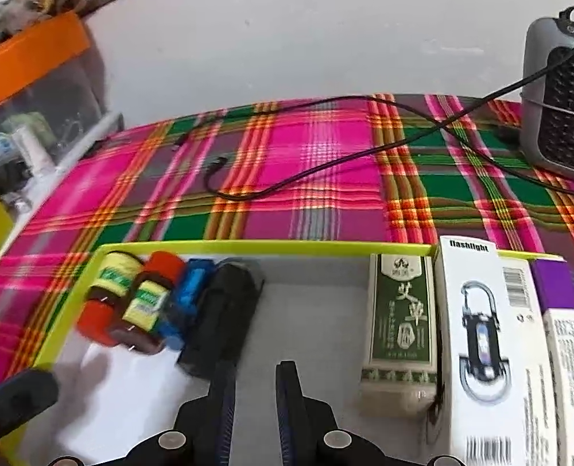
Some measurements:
I want to know how far the point at (x=509, y=135) is from the camera. Report lengths in millimeters. Return JSON.
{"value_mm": 289}
From this vantage point, how far off is the point at (x=520, y=191)? Report lengths in millimeters. Return JSON.
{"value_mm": 234}
Is the point at (x=520, y=350) out past 66 millimetres from the camera? Return JSON.
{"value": true}
what depth is the point at (x=211, y=98) at
Report lengths in millimeters. Return JSON.
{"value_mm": 585}
Distance of the point at (x=450, y=352) from the lens? Report lengths in millimeters. Return JSON.
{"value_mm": 112}
i need the depth for the point at (x=227, y=220)
Report lengths in millimeters. Return JSON.
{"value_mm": 258}
What distance is the point at (x=303, y=189) from the camera at? Report lengths in millimeters. Return JSON.
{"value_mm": 267}
